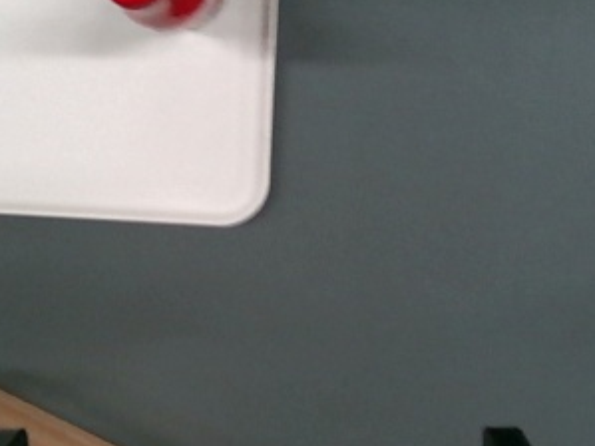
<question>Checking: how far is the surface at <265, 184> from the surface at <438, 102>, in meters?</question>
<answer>0.137</answer>
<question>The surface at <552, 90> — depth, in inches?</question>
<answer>21.4</answer>
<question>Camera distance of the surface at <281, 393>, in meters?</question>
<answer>0.602</answer>
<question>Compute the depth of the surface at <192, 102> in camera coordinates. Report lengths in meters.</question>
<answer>0.542</answer>
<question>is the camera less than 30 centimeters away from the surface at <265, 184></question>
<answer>No</answer>
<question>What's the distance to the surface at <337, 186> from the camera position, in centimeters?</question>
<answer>56.0</answer>
